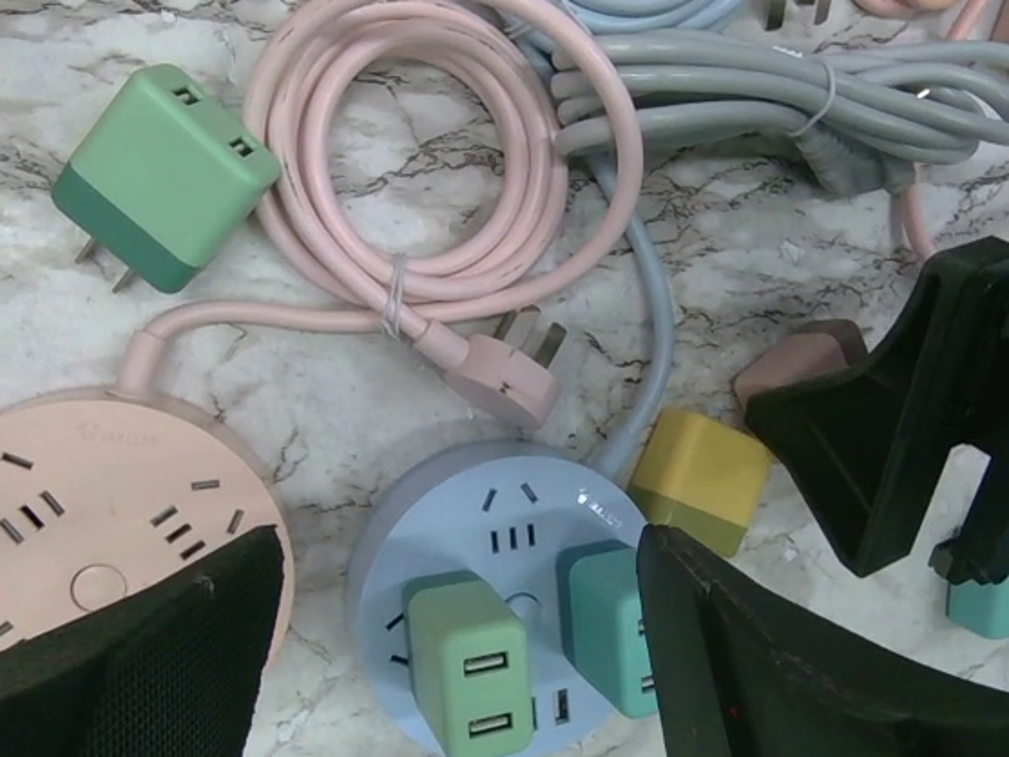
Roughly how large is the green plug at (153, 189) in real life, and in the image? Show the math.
True span ≈ 4.9 cm
Opposite edges: (105, 247), (222, 107)
Apparent span = √((222 − 105)² + (247 − 107)²) = 182 px
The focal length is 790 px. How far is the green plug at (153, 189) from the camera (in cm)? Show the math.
Depth = focal length × true span / apparent span = 790 × 4.9 / 182 = 21.3 cm
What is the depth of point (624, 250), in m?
0.283
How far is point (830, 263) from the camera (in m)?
0.312
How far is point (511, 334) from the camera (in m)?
0.252
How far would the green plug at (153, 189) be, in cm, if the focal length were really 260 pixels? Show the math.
Depth = focal length × true span / apparent span = 260 × 4.9 / 182 = 7.0 cm
